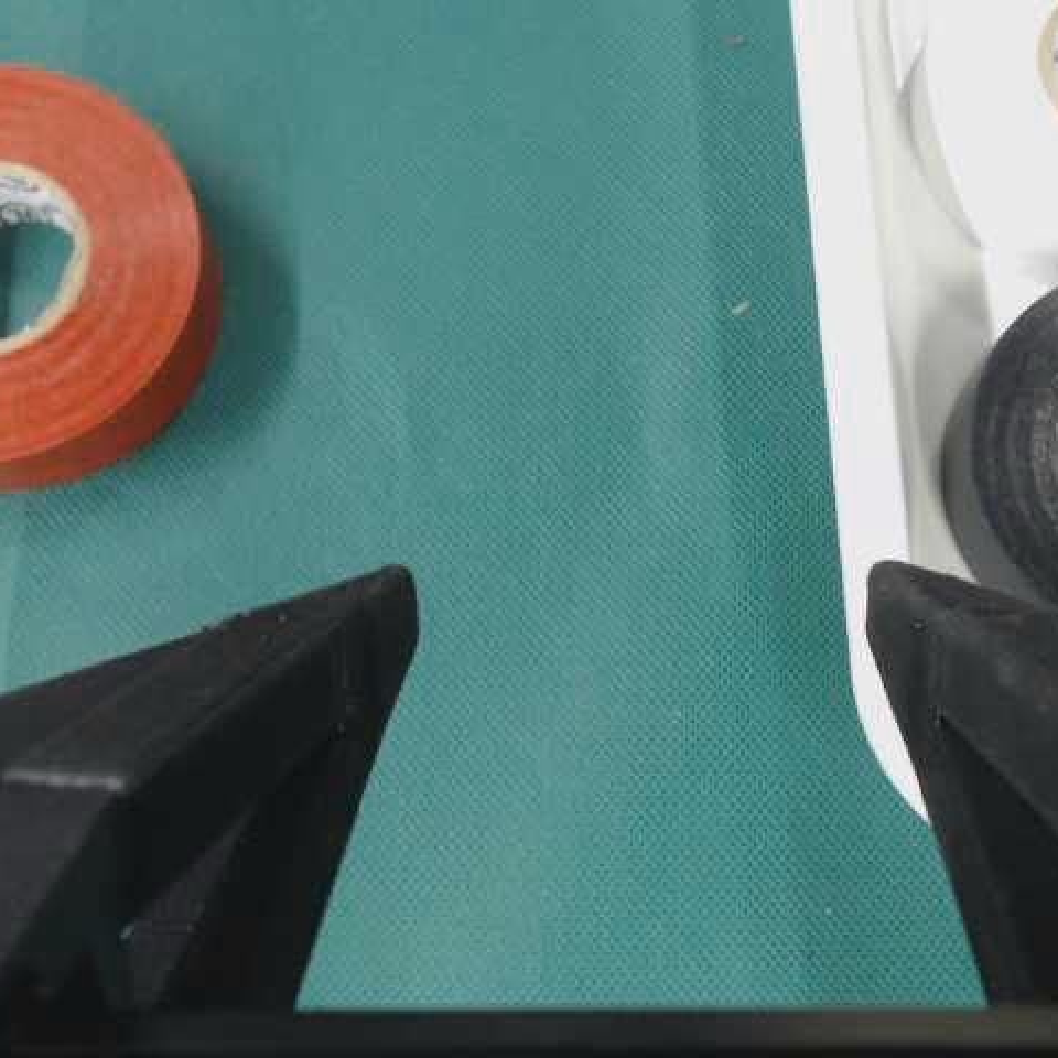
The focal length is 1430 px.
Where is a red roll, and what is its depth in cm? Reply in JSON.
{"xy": [56, 402], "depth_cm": 23.9}
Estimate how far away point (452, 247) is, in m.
0.271
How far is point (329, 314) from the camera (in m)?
0.267
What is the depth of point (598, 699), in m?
0.252
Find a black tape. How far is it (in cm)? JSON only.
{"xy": [1030, 538], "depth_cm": 24.2}
